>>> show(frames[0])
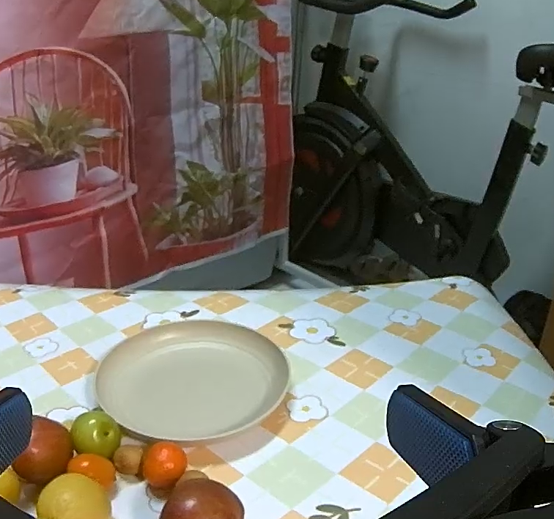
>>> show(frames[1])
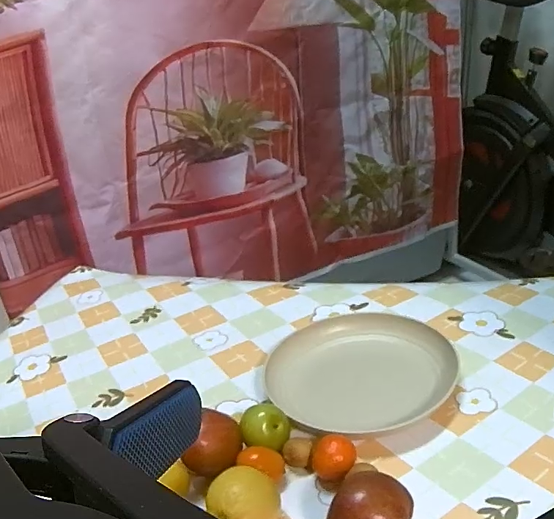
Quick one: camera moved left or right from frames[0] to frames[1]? Left
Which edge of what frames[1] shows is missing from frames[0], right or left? Left
